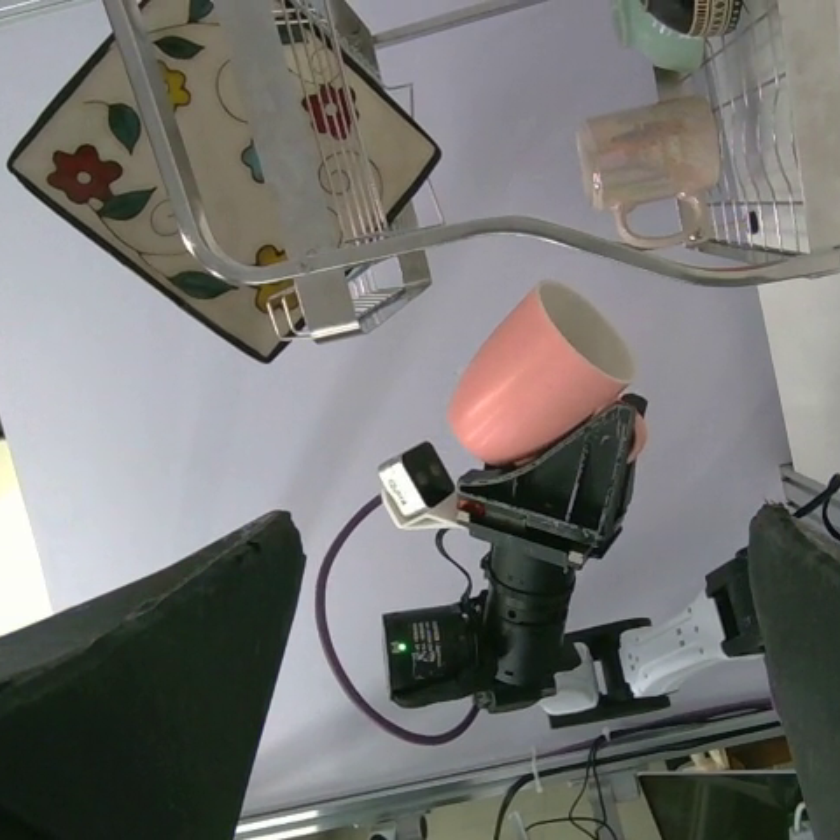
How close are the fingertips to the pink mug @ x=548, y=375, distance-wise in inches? 11 inches
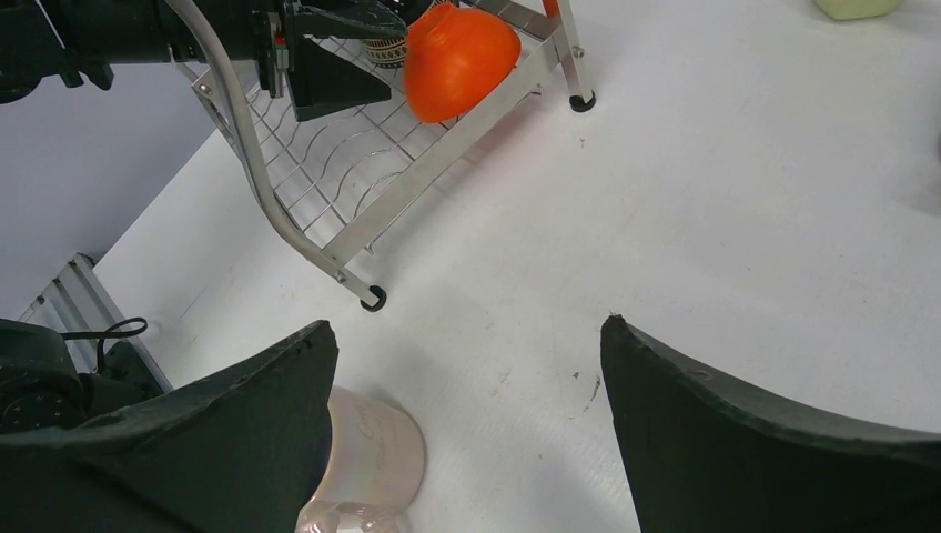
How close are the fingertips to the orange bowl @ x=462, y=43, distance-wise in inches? 12 inches
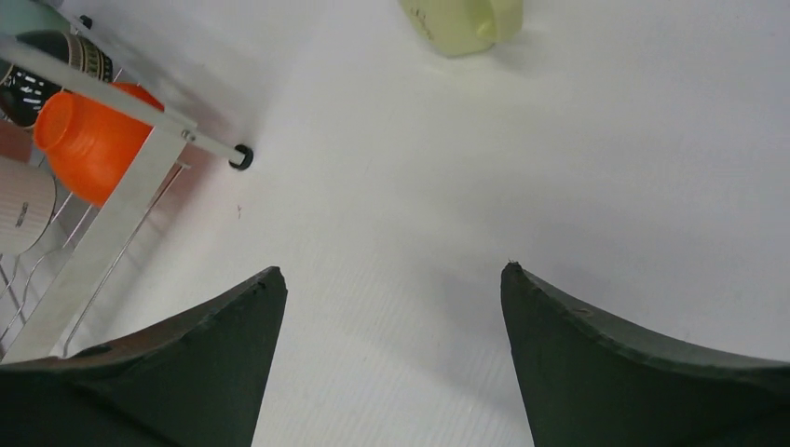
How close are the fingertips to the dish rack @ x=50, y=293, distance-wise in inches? 12 inches
